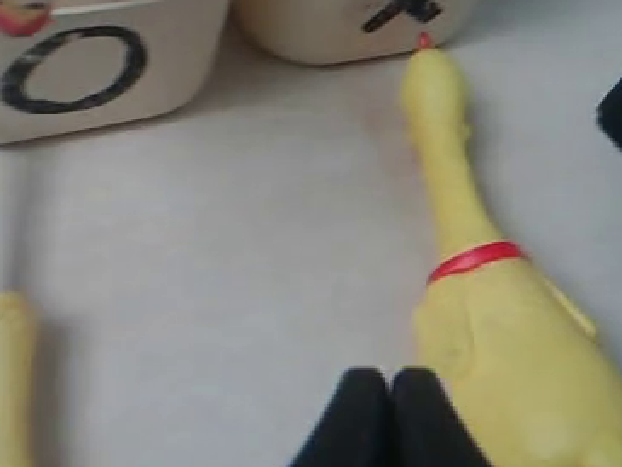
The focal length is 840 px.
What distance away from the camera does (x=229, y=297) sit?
408 millimetres

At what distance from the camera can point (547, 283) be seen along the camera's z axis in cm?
38.9

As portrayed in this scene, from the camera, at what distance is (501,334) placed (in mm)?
355

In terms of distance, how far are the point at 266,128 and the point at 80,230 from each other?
0.392 feet

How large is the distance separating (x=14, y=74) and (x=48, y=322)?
0.109 meters

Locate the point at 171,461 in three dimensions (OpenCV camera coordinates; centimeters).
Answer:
(-5.7, 9.4, 35.9)

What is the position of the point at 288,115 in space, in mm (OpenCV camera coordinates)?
(-13, -68, 483)

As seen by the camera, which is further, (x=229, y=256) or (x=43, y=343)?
(x=229, y=256)

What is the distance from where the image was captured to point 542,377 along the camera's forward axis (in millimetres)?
337

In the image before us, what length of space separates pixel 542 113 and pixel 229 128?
0.672ft

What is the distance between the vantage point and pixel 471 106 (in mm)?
519

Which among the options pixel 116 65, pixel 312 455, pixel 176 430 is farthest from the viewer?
pixel 116 65

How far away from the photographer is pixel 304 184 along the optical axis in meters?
0.456

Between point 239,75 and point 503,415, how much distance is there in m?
0.257

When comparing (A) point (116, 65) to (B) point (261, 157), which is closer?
(A) point (116, 65)

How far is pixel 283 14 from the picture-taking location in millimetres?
463

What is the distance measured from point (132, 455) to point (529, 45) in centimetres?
37.7

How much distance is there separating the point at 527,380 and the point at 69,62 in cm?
24.2

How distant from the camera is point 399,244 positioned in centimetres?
44.8

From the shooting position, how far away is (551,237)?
1.552 feet

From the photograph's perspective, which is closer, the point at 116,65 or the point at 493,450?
the point at 493,450

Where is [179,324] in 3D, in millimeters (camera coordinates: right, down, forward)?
(-60, 42, 394)

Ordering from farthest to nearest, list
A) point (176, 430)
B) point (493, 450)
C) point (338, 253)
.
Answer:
point (338, 253), point (176, 430), point (493, 450)
